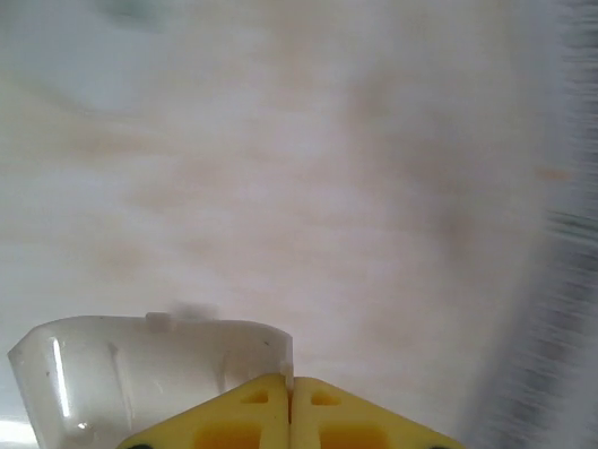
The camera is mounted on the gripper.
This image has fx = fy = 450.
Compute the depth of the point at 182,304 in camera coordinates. 253 millimeters
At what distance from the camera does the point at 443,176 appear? 451 millimeters
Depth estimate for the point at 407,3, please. 328 millimeters
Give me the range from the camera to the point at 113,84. 188 millimeters
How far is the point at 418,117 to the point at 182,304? 254 millimeters
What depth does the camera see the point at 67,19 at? 167 millimeters
